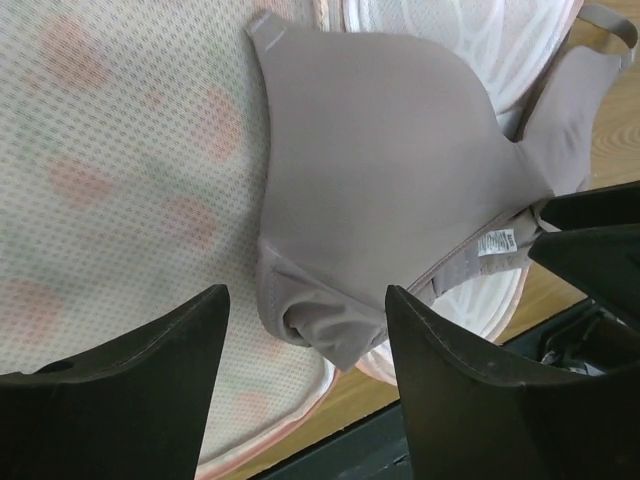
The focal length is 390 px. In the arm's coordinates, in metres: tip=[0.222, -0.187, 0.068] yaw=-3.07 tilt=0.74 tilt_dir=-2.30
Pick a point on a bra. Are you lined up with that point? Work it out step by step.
Bra: pixel (398, 185)
Spot straight below the gripper: (265, 261)
Error right in the picture ~ 0.065 m
Error up in the picture ~ 0.028 m
Picture right, in the arm's axes = (cos(yaw), sin(yaw)) = (cos(-3.07), sin(-3.07)) = (-0.997, -0.072)
Picture up, in the arm's axes = (-sin(yaw), cos(yaw)) = (0.072, -0.997)
Move = error right * picture right + error up * picture up = 0.065 * (-0.997, -0.072) + 0.028 * (0.072, -0.997) = (-0.063, -0.033) m
New position = tip + move = (0.222, -0.187) + (-0.063, -0.033) = (0.159, -0.220) m
Length of the move = sqrt((-0.063)**2 + (-0.033)**2) = 0.071 m
Lined up (within 0.02 m)? 0.071 >= 0.02, so no
